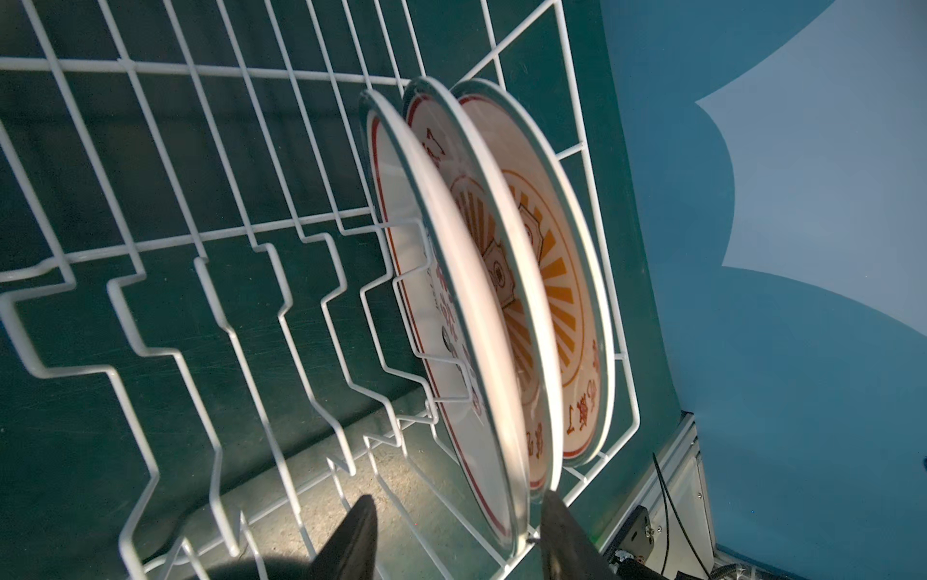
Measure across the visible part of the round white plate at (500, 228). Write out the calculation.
Actual span ≈ 11.7 cm
Edges: (438, 82), (562, 454)
Apparent span = √((562 - 438)² + (454 - 82)²) = 392 px
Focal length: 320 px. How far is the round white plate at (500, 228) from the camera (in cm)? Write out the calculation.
Depth = focal length × actual span / apparent span = 320 × 11.7 / 392 = 9.6 cm
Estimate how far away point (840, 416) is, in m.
0.445
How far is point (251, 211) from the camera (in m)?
0.196
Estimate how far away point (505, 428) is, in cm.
8.2
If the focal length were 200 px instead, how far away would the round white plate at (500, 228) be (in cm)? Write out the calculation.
Depth = focal length × actual span / apparent span = 200 × 11.7 / 392 = 6.0 cm
